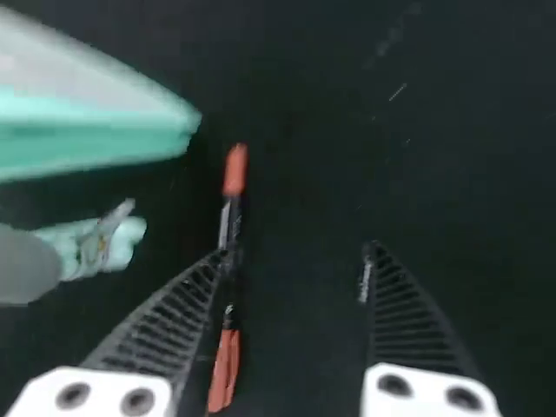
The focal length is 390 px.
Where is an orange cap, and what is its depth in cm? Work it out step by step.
Location: (236, 161)
Opposite edges: (232, 195), (238, 143)
Apparent span = sqrt((238 - 232)^2 + (195 - 143)^2) = 52 px
Physical span ≈ 3.0 cm
Distance from the camera = focal length * physical span / apparent span = 390 * 3.0 / 52 = 22.5 cm
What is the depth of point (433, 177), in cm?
22.2
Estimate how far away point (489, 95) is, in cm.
23.0
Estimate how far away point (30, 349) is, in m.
0.20
